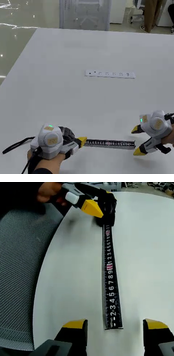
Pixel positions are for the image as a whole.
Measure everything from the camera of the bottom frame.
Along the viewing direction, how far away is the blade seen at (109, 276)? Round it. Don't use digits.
fifteen centimetres
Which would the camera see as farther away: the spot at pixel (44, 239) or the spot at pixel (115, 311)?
the spot at pixel (44, 239)
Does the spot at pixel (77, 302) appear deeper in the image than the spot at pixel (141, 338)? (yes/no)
yes
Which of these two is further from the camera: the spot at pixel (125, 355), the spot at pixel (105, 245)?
the spot at pixel (105, 245)
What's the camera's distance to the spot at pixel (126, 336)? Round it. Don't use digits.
eleven centimetres
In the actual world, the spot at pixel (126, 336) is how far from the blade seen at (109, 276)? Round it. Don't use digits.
ten centimetres
